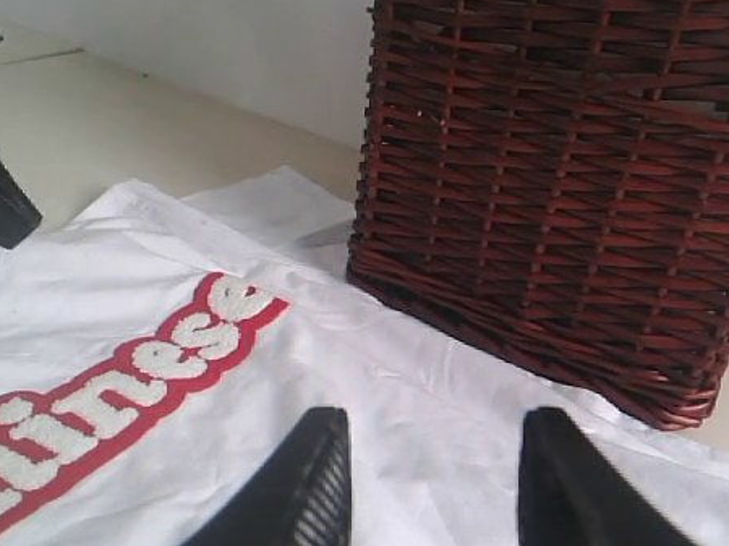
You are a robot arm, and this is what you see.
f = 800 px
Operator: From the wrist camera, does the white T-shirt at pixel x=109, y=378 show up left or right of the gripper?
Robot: left
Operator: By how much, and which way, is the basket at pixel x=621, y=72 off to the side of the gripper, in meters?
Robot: 0.106 meters to the right
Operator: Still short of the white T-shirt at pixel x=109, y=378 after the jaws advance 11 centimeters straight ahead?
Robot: yes
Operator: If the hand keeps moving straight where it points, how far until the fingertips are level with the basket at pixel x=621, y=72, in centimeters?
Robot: 33.5 centimeters
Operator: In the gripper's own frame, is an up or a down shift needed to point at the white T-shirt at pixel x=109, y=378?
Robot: down
